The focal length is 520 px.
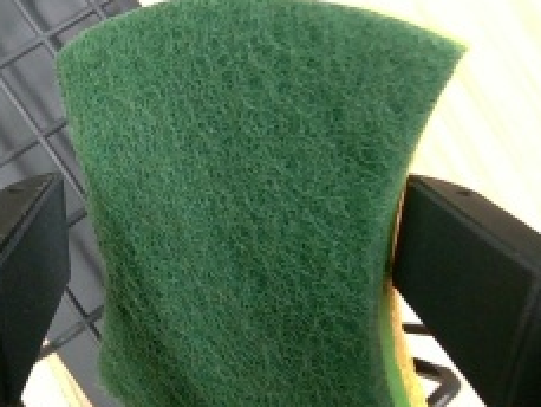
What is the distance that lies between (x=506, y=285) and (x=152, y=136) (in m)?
0.057

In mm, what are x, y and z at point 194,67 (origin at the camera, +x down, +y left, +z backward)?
(-22, 12, -83)

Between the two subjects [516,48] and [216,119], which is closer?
[216,119]

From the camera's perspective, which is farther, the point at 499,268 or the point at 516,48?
the point at 516,48

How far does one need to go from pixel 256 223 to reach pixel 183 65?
29 mm

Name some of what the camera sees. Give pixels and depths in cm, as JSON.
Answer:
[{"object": "sponge", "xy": [246, 228], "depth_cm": 8.6}]

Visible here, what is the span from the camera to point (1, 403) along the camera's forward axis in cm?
6.5

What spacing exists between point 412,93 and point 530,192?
19.0 cm

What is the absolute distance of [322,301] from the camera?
0.284 feet

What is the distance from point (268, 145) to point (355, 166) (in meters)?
0.014

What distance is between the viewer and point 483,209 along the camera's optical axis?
8.8 cm

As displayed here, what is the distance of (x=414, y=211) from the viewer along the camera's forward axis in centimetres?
9.5

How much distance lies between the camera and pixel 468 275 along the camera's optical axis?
82mm

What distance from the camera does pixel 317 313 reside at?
0.087 metres

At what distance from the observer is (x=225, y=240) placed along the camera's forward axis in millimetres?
87

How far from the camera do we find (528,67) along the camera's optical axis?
0.847 feet

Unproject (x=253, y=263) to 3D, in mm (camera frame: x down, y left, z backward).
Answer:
(10, 3, -87)

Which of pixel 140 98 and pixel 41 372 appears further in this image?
pixel 41 372
